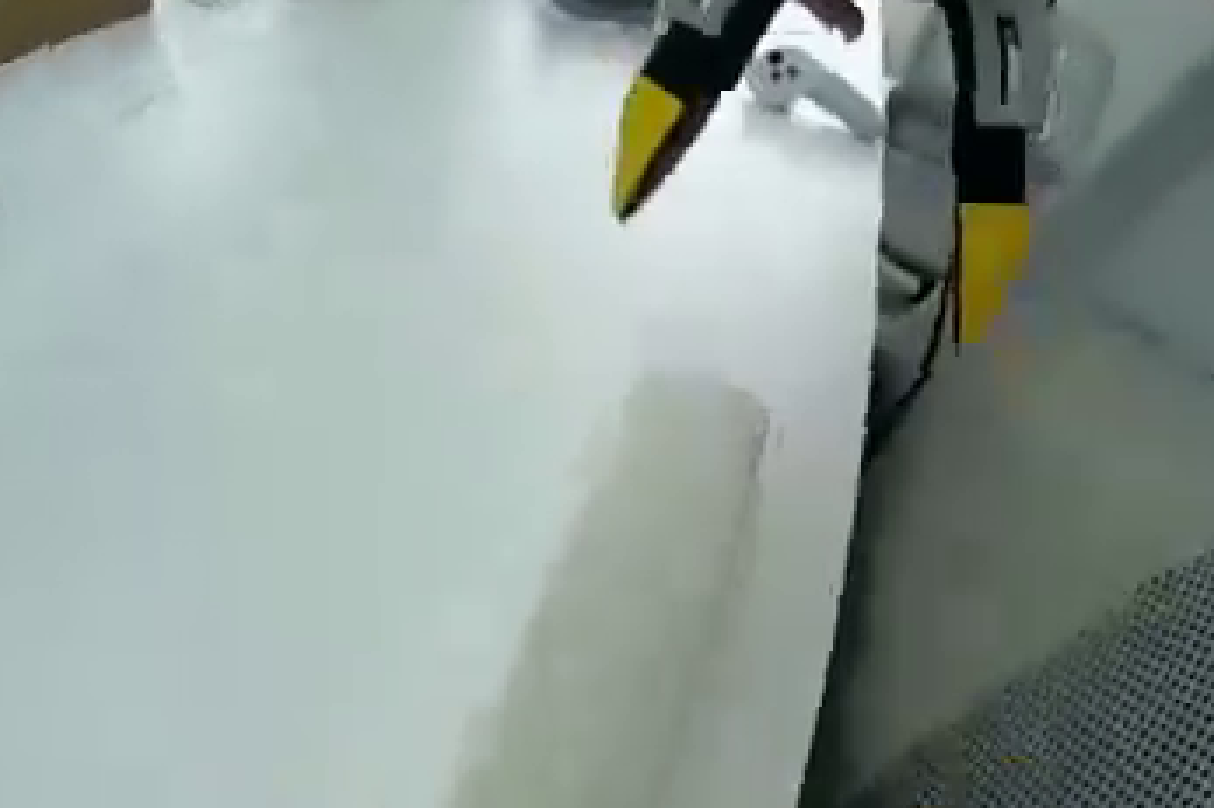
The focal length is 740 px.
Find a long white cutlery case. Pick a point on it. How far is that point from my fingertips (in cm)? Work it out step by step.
Where the fingertips would meet: pixel (620, 775), depth ≈ 12.4 cm
Long white cutlery case: pixel (579, 694), depth ≈ 23.5 cm
Forward = object depth - fingertip depth = 23.5 - 12.4 = 11.1 cm
Right of the fingertips ≈ -1.6 cm
Down from the fingertips ≈ 1.6 cm
Straight-line distance = √(forward² + right² + down²) = √(11.1² + (-1.6)² + 1.6²) = 11.3 cm
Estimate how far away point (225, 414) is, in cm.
27.4
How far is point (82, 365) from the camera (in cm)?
27.4
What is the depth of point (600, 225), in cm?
40.7
